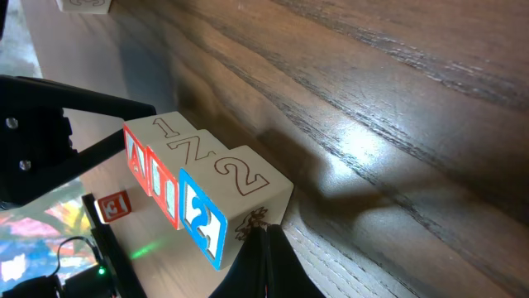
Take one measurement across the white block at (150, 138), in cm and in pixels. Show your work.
Physical size ≈ 3.6 cm
Endpoints: (130, 168), (169, 112)
Apparent size = √((169 - 130)² + (168 - 112)²) = 68 px
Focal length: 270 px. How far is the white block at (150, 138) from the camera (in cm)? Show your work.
Distance = focal length × physical size / apparent size = 270 × 3.6 / 68 = 14.3 cm
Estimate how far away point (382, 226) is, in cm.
7.5
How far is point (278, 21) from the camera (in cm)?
8.3
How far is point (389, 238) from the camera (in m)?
0.074
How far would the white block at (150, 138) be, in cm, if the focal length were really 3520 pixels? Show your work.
Distance = focal length × physical size / apparent size = 3520 × 3.6 / 68 = 186.4 cm
